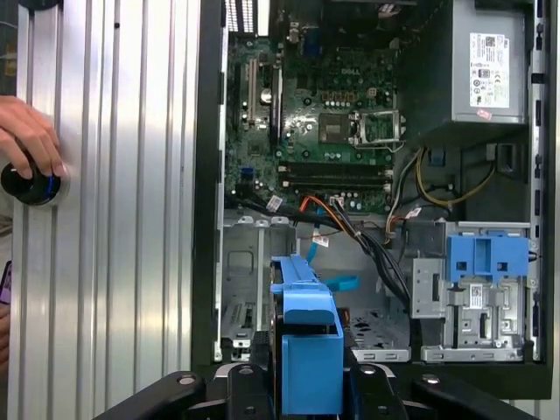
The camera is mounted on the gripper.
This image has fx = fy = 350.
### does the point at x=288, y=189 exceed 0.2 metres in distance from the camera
Yes

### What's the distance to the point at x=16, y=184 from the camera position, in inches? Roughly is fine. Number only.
17

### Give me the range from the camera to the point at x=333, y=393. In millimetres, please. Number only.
115

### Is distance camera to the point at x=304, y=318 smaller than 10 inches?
Yes

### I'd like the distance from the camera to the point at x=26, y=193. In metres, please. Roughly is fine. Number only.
0.44

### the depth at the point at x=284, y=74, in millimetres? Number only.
491

